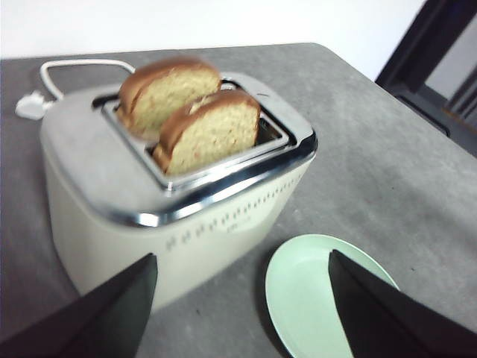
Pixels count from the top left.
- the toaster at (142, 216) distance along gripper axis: 10.3 centimeters
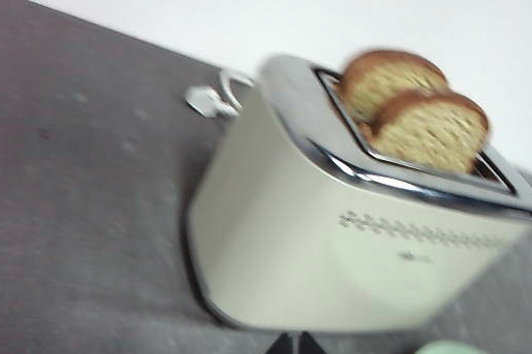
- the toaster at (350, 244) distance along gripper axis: 18.8 centimeters
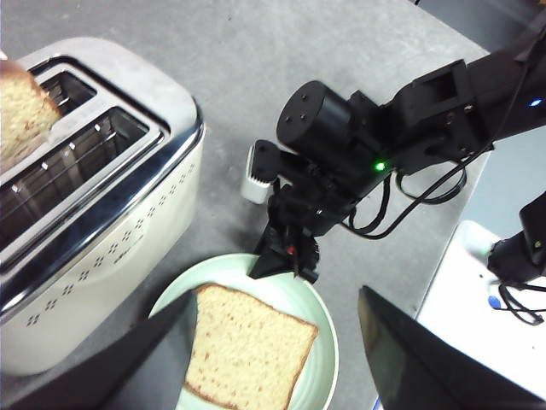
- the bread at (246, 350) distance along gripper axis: 22.6 centimeters
